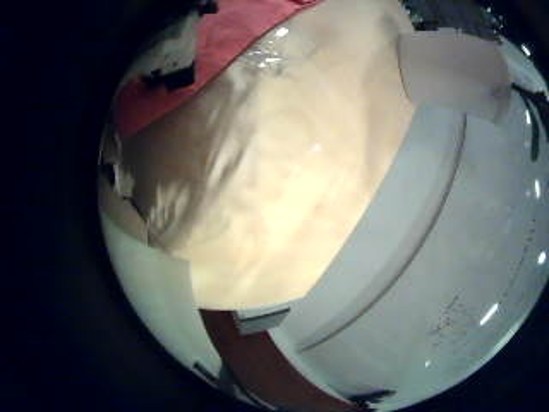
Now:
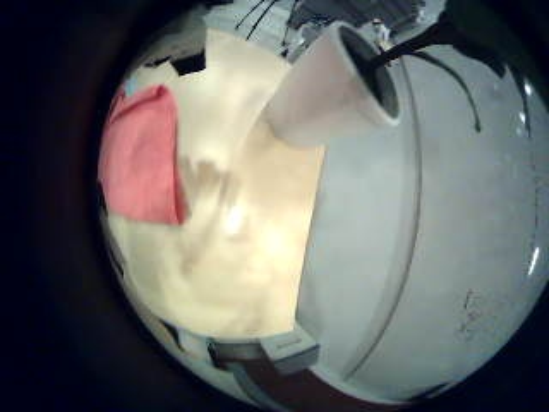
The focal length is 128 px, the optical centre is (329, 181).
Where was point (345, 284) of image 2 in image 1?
[339, 257]
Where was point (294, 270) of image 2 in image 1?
[347, 228]
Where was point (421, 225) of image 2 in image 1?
[435, 226]
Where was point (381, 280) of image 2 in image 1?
[378, 264]
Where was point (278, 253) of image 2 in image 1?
[350, 201]
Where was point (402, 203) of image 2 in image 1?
[426, 200]
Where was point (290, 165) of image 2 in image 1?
[397, 110]
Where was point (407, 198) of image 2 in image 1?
[432, 198]
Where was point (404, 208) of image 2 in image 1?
[426, 205]
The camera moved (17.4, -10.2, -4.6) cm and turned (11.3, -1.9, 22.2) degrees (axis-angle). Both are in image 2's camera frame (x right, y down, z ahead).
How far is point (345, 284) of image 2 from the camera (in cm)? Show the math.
Same point in image 1: (339, 257)
Lens distortion: too large to triangulate
Depth ≈ 65.2 cm
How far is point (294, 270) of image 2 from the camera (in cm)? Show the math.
Same point in image 1: (347, 228)
Lens distortion: too large to triangulate
Depth ≈ 27.4 cm
